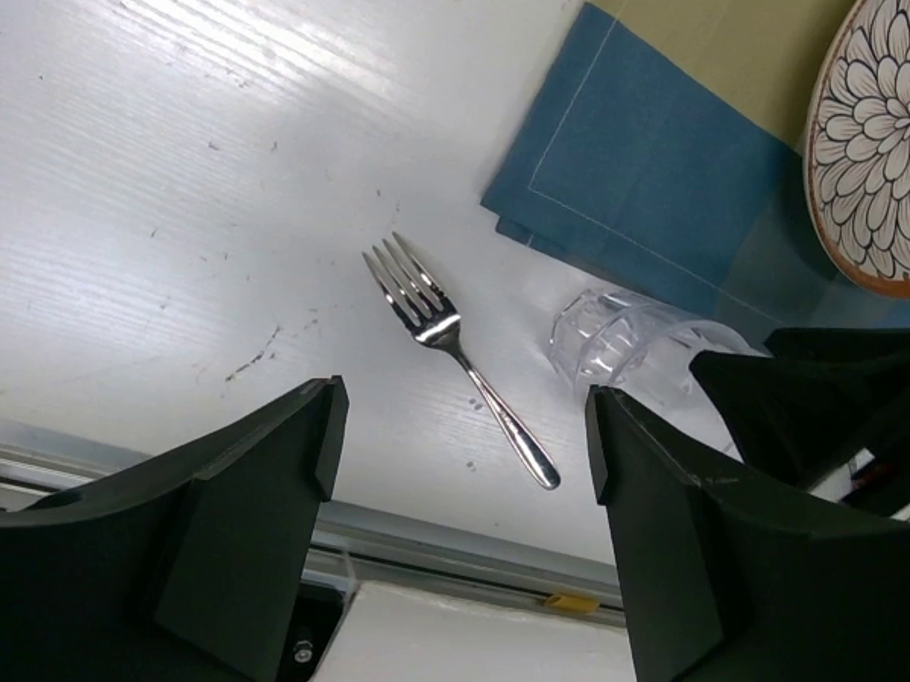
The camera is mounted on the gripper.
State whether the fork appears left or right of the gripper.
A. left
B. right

A

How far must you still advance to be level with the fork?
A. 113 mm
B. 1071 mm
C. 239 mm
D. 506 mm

A

